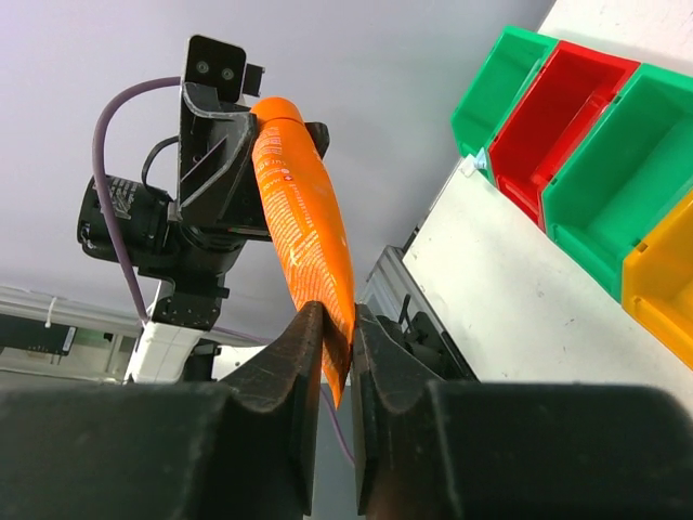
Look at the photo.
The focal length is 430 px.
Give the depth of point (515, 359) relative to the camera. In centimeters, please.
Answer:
Around 50.9 centimeters.
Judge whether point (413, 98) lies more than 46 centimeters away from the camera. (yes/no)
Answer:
Yes.
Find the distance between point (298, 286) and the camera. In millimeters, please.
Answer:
Around 151 millimeters.
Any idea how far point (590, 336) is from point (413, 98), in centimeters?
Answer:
Around 45.3 centimeters.
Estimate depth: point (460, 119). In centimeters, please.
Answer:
Around 62.5 centimeters.
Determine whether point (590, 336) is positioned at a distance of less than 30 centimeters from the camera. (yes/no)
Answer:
No.
